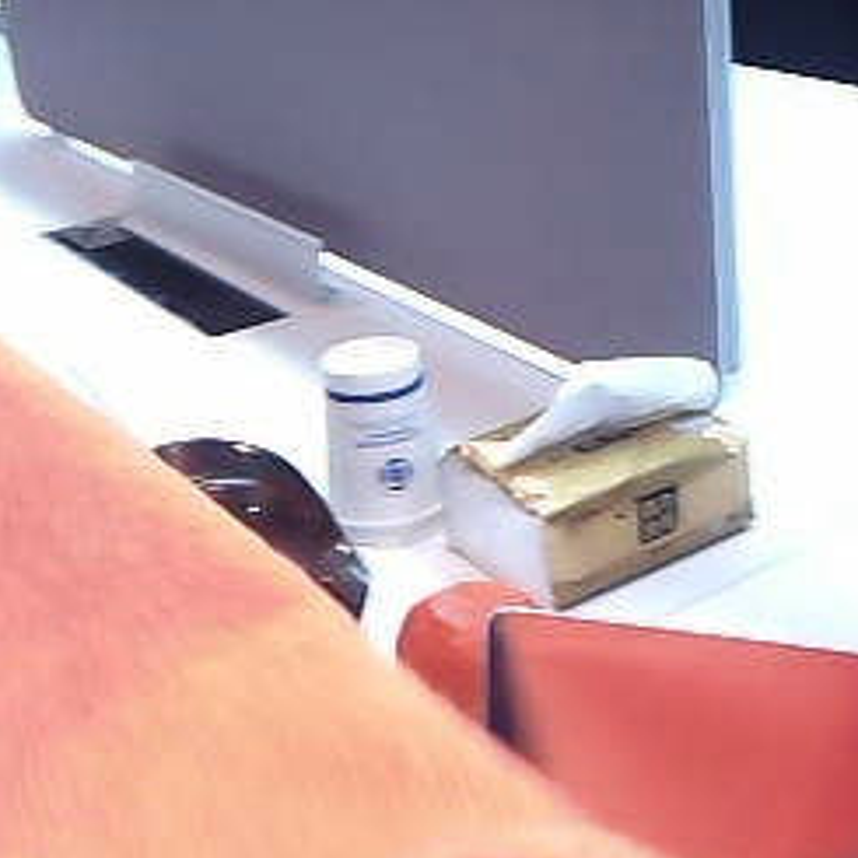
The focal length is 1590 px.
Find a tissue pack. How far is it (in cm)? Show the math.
Location: (593, 509)
Endpoints: (448, 516), (752, 504)
Span in pixels = √((752 − 448)² + (516 − 504)²) = 304 px
Physical span ≈ 16.0 cm
Distance = focal length × physical span / span in pixels = 1590 × 16.0 / 304 = 83.7 cm
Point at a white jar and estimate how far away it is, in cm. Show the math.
Location: (383, 499)
Endpoints: (372, 337), (388, 539)
Span in pixels = √((388 − 372)² + (539 − 337)²) = 203 px
Physical span ≈ 11.0 cm
Distance = focal length × physical span / span in pixels = 1590 × 11.0 / 203 = 86.2 cm
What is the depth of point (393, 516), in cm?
85.6
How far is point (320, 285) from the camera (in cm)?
126.8
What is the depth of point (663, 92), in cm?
87.0
